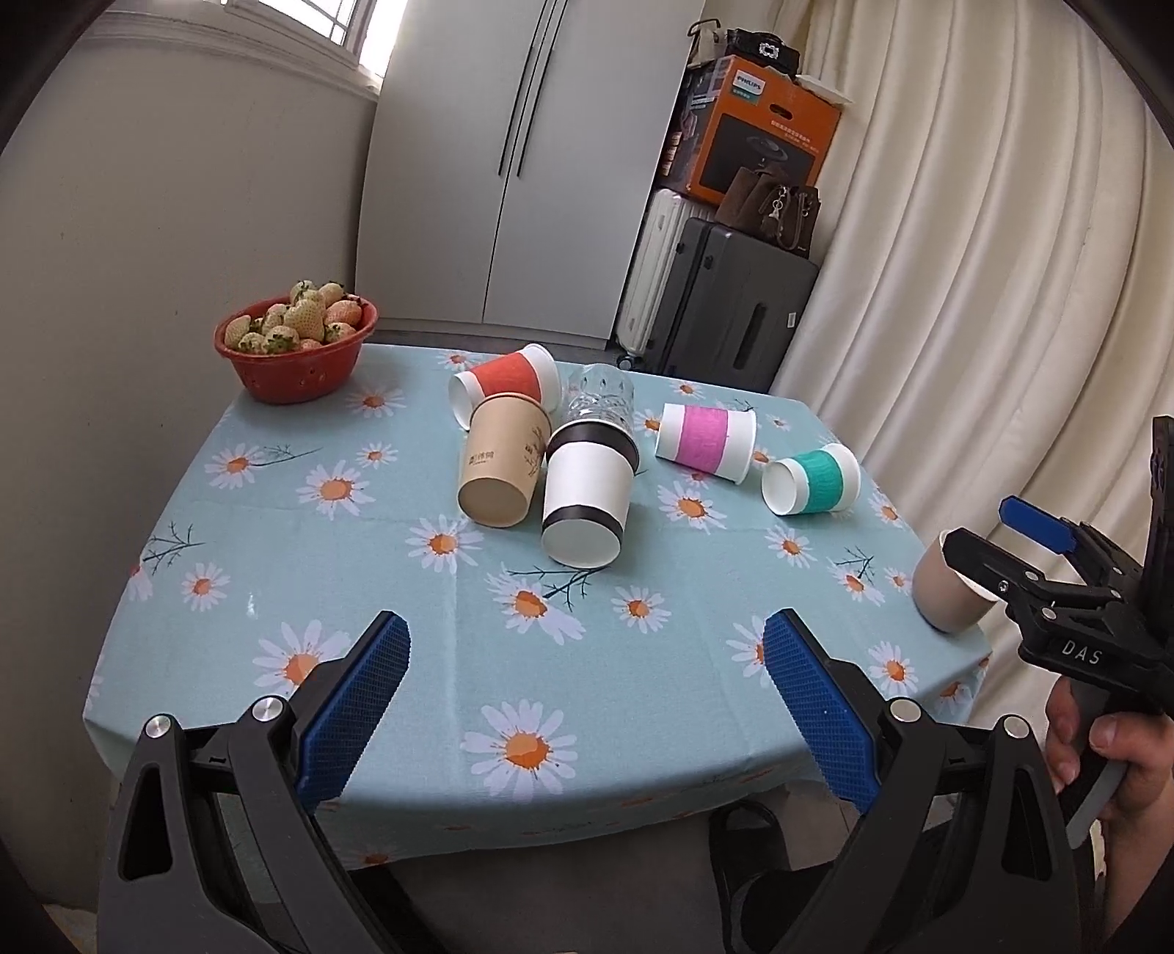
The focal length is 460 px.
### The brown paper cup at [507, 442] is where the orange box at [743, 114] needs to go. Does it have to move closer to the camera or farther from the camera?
closer

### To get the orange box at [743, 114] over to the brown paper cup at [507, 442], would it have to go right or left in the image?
left

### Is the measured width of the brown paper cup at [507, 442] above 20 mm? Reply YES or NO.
YES

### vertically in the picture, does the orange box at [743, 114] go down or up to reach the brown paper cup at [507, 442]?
down

